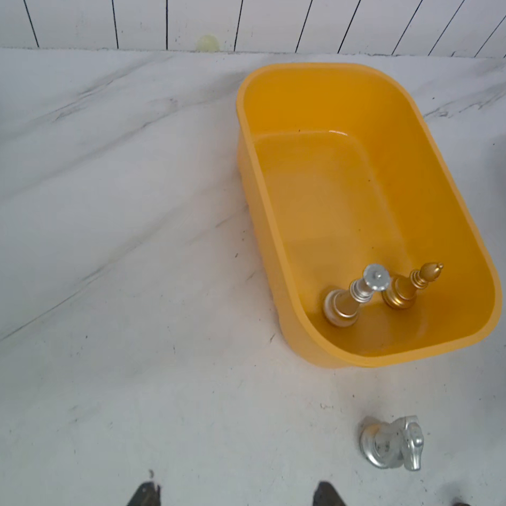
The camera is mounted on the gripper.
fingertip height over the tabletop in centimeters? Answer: 15.9 centimetres
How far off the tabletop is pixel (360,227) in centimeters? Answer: 0.0 centimetres
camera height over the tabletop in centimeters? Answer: 26.5 centimetres
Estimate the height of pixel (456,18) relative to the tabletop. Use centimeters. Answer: 2.7 centimetres
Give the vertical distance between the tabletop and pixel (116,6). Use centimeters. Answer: 1.9 centimetres
